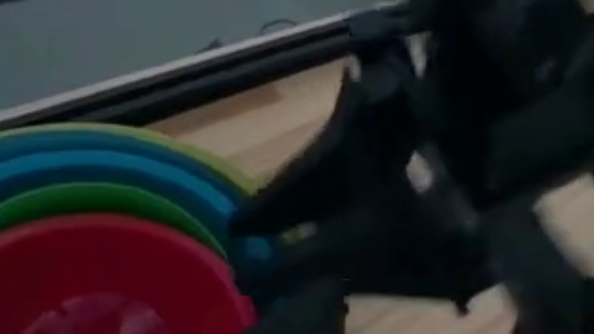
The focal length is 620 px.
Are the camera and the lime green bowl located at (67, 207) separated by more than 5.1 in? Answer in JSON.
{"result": true}

